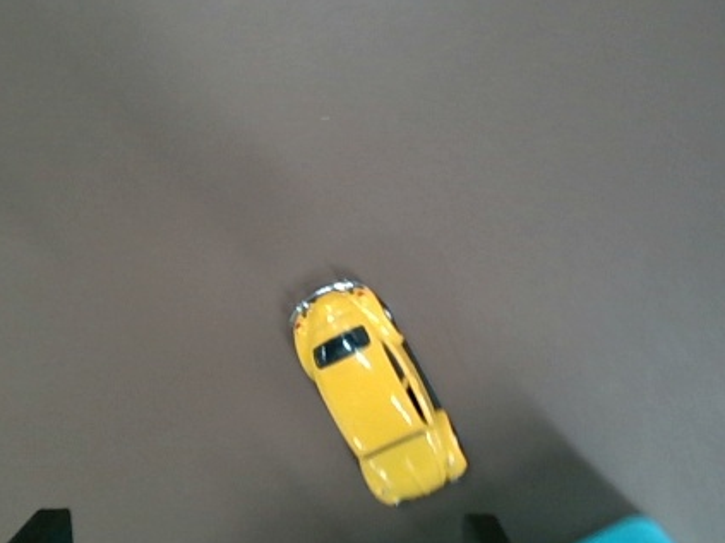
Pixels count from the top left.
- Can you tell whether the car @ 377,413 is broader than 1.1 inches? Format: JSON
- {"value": true}
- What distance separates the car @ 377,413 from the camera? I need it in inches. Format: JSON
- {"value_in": 11.4}
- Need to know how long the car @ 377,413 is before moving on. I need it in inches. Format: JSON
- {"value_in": 4.2}
